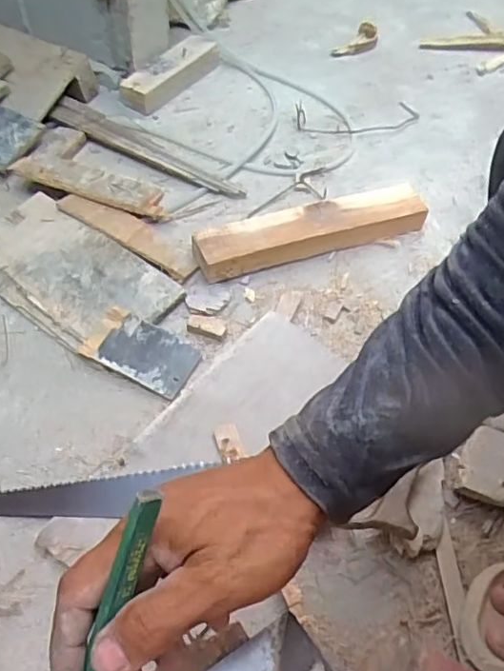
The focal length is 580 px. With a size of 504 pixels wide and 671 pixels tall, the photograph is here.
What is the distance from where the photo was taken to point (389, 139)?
950mm

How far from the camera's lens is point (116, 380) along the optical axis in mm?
657

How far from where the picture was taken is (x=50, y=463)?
0.598 meters

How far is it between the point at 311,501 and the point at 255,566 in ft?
0.135

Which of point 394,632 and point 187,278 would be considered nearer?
point 394,632

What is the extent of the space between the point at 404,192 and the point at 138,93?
1.537ft

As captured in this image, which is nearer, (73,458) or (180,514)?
(180,514)

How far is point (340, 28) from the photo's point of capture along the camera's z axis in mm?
1168

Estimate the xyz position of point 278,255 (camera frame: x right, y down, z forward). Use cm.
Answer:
(3.3, -10.1, 74.8)

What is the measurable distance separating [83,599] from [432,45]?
1.147m

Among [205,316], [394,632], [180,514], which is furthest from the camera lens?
[205,316]

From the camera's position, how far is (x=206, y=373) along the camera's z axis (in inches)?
25.64

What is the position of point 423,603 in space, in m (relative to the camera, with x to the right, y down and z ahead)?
(0.159, 0.249, 0.536)

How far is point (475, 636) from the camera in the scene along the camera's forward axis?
498 millimetres

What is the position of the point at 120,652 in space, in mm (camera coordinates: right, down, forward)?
(-58, 140, 250)

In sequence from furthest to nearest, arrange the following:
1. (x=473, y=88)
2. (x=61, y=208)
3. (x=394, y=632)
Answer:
(x=473, y=88), (x=61, y=208), (x=394, y=632)

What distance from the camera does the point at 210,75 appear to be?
1048 millimetres

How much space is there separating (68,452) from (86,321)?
0.542 ft

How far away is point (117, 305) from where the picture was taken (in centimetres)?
70.6

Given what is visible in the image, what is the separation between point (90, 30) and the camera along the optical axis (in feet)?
3.224

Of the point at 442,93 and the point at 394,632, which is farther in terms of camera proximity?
the point at 442,93

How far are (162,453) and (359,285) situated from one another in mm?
342

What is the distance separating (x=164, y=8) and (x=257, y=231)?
538 millimetres
